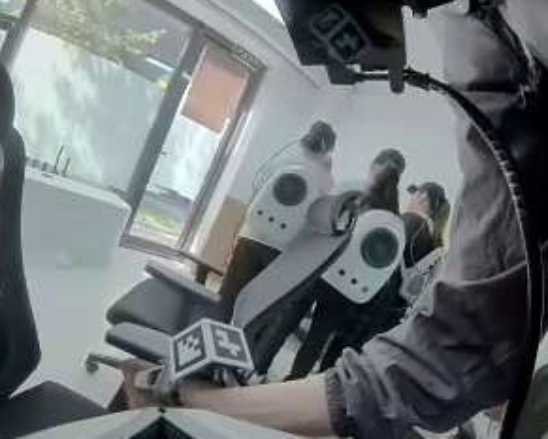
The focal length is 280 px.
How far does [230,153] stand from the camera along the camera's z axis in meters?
3.402

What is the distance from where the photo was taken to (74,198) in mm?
1793

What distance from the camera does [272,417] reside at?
9.55 inches

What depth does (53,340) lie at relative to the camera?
0.994 m

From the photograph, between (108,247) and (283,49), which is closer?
(108,247)

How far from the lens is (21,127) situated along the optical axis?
6.363 feet

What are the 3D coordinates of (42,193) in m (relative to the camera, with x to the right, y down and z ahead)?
(-1.630, -0.266, 1.622)

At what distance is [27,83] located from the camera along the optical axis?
6.242 ft

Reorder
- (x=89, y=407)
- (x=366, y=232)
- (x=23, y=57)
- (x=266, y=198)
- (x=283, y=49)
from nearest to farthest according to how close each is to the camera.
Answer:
(x=89, y=407)
(x=366, y=232)
(x=266, y=198)
(x=23, y=57)
(x=283, y=49)

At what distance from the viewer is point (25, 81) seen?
188.7cm

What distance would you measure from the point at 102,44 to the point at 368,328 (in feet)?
10.601

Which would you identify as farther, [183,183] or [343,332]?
[183,183]

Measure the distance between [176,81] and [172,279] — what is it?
9.225 ft

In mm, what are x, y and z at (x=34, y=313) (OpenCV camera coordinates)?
(-1223, 474, 1072)

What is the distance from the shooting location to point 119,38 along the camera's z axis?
7.864 feet

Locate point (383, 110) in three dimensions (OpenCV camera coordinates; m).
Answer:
(1.219, -1.177, 3.242)

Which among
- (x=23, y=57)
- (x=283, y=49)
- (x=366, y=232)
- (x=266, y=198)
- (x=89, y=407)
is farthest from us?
(x=283, y=49)

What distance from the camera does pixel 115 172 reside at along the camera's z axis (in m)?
2.654

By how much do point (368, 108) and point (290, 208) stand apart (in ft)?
7.837

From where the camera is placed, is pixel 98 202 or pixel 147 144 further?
pixel 147 144

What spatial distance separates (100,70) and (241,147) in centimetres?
171.0

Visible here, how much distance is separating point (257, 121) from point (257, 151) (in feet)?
1.102

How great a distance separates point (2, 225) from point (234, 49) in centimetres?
340.3
